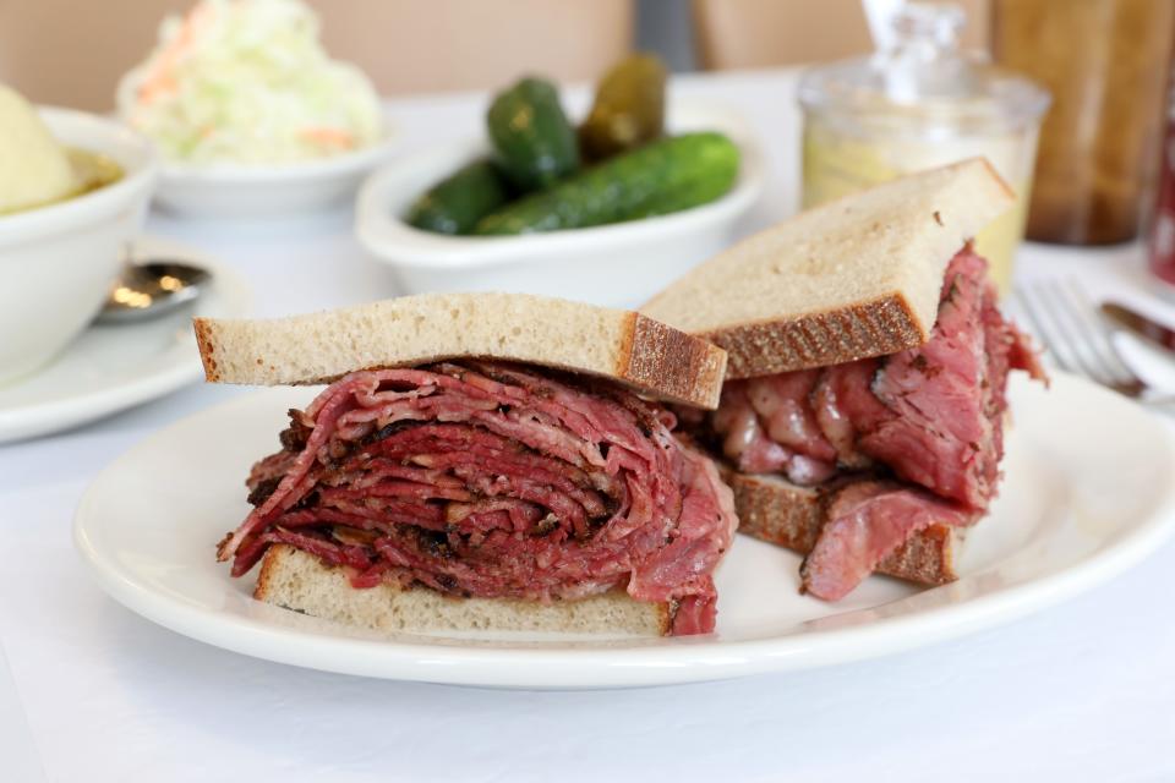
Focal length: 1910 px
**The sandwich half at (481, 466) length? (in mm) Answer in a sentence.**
Measured end to end, the sandwich half at (481, 466) is approximately 131 mm.

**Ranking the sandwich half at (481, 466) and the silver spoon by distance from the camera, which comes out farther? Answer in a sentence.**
Between the sandwich half at (481, 466) and the silver spoon, the more distant from the lens is the silver spoon.

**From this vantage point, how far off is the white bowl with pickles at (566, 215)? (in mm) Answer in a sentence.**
The depth of the white bowl with pickles at (566, 215) is 678 mm.

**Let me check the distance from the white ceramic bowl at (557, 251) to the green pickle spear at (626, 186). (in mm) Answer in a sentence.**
Going straight from the white ceramic bowl at (557, 251) to the green pickle spear at (626, 186) covers 69 mm.

